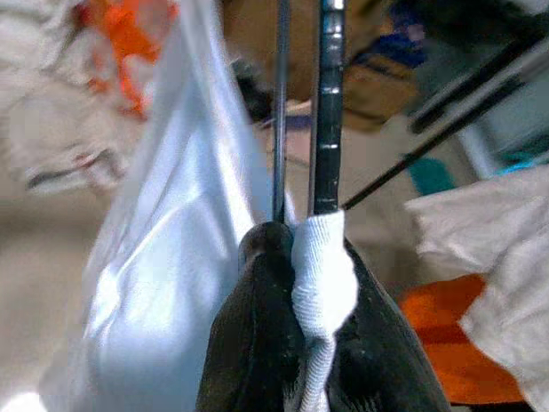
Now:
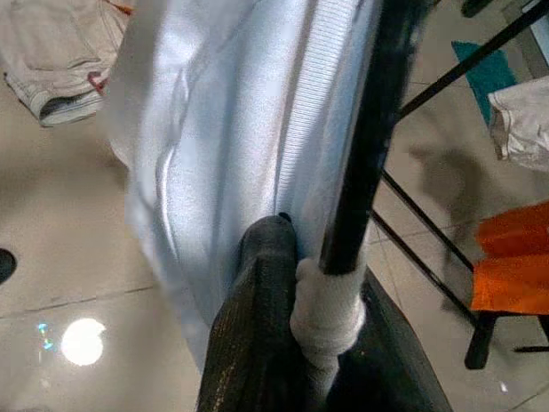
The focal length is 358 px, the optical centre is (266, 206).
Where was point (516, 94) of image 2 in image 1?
[430, 203]
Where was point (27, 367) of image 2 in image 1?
out of view
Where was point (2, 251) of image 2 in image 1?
out of view
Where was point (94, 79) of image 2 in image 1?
[80, 160]
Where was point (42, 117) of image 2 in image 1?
[28, 187]
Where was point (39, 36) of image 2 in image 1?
[41, 123]
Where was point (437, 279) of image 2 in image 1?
hidden
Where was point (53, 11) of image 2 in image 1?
[58, 105]
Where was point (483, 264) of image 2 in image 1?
hidden
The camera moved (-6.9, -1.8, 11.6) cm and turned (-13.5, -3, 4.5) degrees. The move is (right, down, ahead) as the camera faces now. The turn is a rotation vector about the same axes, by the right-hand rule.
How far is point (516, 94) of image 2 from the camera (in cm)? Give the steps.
Same point in image 1: (430, 203)
Lens distortion: small
Without the rotation = (430, 203) rotated by (13.5, 3, -4.5) degrees = (455, 101)
Shift in x = 455 - 516 = -61 px
Pixels from centre = 455 - 266 = 189 px
Depth = (focal length · move right - pixels from centre · move ahead) / shift = (358 · (-6.9) - 189 · 11.6) / (-61) = (-2470.2 - 2192.4) / (-61) = -4662.6 / (-61) = 76.4 cm
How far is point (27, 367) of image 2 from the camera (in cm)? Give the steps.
Same point in image 1: out of view, so can't triangulate
Estimated depth ≈ 62.6 cm
